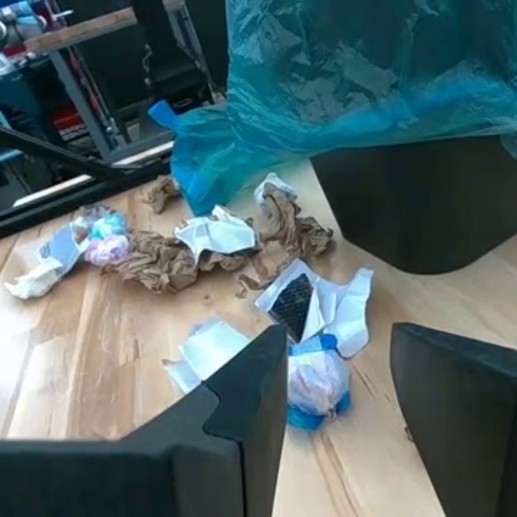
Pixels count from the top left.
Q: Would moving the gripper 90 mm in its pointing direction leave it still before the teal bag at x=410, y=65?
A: Yep.
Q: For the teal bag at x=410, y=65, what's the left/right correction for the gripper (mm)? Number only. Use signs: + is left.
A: -51
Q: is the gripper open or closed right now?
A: it's open
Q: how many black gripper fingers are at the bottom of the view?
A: two
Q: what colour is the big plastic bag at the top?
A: the big plastic bag is a see-through teal blue.
